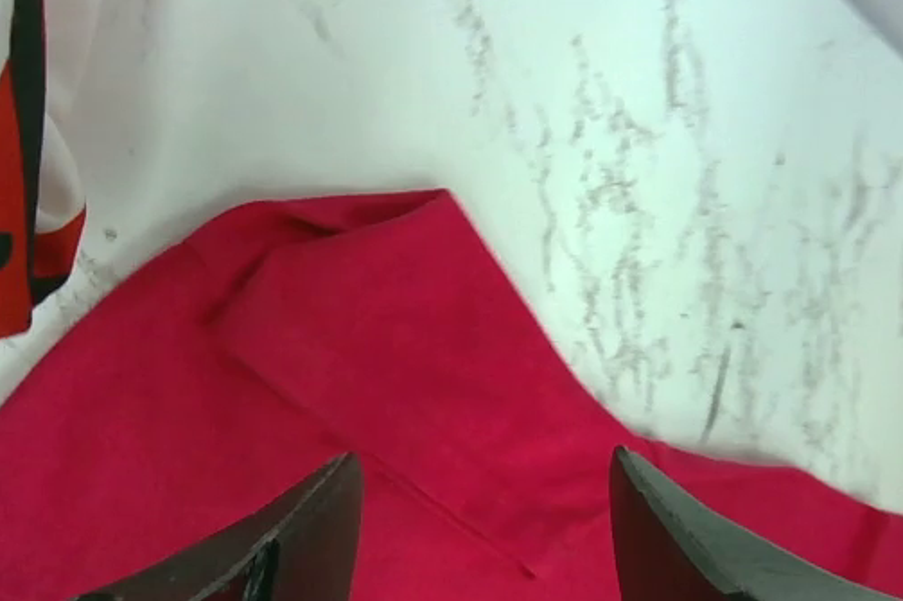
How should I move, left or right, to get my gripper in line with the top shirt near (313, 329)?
left
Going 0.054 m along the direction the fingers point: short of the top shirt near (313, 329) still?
Yes
